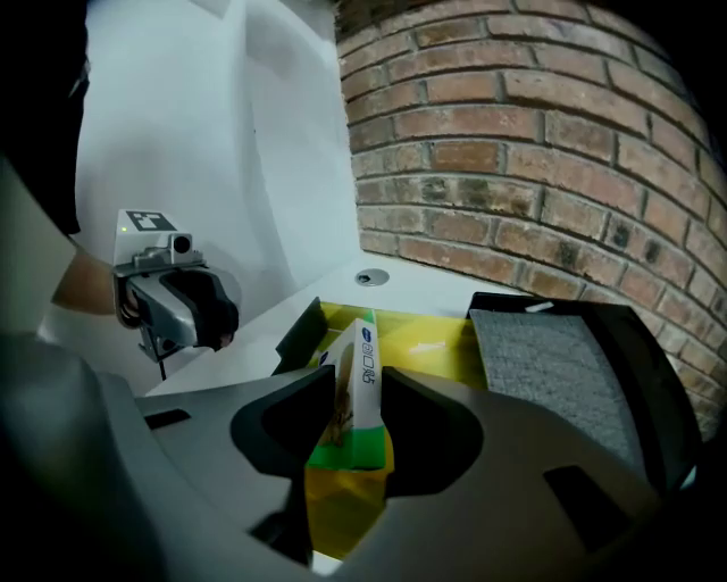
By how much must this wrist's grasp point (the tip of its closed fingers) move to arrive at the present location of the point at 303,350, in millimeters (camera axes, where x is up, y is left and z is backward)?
(-16, 56, -71)

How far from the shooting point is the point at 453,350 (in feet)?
0.58

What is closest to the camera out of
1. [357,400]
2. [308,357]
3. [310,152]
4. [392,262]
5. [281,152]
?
[357,400]

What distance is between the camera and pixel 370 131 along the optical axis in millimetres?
272

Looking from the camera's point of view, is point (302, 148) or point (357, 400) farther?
point (302, 148)

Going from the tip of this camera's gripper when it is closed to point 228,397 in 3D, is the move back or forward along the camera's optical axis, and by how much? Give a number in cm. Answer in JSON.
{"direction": "back", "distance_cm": 5.7}

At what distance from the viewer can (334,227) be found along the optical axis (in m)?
0.37

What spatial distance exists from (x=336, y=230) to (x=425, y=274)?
216 millimetres

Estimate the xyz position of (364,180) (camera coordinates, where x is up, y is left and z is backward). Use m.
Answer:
(0.235, -0.006, -0.341)

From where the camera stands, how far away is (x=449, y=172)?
0.772 ft

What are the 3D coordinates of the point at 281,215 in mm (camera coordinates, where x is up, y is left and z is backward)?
(131, 145, -283)

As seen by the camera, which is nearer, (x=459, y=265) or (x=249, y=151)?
(x=249, y=151)

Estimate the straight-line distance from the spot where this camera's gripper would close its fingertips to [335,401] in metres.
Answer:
0.02

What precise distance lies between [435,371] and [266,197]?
0.35 m

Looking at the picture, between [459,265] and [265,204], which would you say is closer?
[265,204]

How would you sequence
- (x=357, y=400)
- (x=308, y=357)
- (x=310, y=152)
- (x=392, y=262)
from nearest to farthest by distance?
1. (x=357, y=400)
2. (x=308, y=357)
3. (x=310, y=152)
4. (x=392, y=262)

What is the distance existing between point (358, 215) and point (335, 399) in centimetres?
39.1

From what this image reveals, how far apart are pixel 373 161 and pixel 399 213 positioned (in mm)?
121

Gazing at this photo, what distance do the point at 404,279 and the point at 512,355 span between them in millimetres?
230

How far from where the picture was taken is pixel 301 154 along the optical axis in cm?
26.4

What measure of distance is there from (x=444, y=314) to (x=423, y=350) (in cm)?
8.1

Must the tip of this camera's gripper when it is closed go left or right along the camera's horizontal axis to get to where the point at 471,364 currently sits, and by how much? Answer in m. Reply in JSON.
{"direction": "right", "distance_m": 0.127}

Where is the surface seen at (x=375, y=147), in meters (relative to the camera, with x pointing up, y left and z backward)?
(0.280, -0.028, -0.286)

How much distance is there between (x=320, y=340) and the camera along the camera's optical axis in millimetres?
208

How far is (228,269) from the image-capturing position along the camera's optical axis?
0.804 feet

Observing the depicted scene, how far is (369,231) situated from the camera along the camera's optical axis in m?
0.40

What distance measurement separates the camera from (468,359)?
0.16 m
